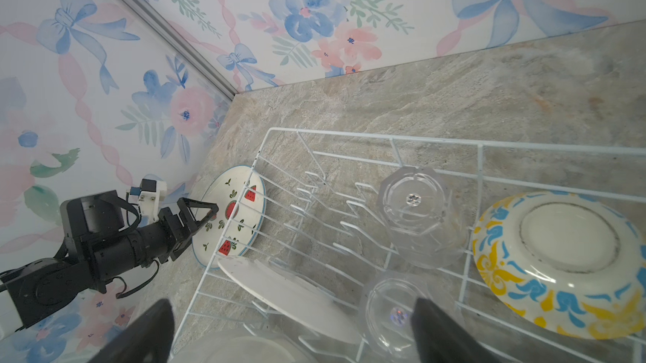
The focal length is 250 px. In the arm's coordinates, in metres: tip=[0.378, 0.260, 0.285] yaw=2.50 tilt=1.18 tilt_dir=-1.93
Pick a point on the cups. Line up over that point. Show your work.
Cups: at (395, 317)
Spot straight below the gripper: (398, 338)
Offset right in the image: about 0.001 m
Offset up in the image: about 0.013 m
Image right, in the arm's axes = (cos(yaw), sin(yaw)) = (cos(2.50), sin(2.50)) = (-0.801, 0.598)
Image up, in the arm's axes = (-sin(yaw), cos(yaw)) = (-0.598, -0.801)
Move = offset right * image right + offset up * image up = 0.001 * (-0.801, 0.598) + 0.013 * (-0.598, -0.801) = (-0.009, -0.010) m
New position = tip + move = (0.378, 0.260) + (-0.009, -0.010) = (0.369, 0.250) m
Distance to move = sqrt((-0.009)^2 + (-0.010)^2) = 0.013 m
Already lined up (within 0.02 m)? 0.013 < 0.02, so yes
